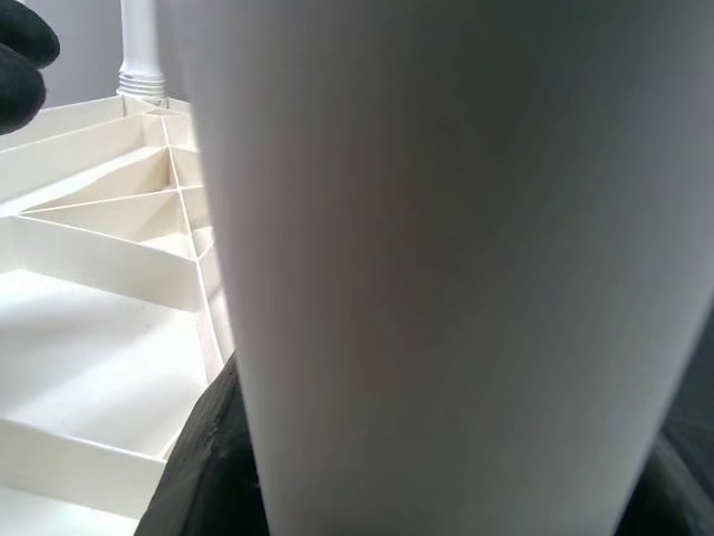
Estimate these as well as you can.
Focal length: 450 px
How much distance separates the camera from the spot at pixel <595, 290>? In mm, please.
Its depth is about 47 mm.
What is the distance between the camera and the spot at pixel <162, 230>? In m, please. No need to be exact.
The depth is 0.33 m.
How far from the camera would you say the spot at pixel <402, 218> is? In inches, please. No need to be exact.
Roughly 2 in.
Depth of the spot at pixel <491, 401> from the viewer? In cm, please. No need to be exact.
5 cm from the camera.
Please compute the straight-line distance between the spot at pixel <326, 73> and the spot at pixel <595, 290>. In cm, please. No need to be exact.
The distance is about 4 cm.
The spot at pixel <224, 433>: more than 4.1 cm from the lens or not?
Yes
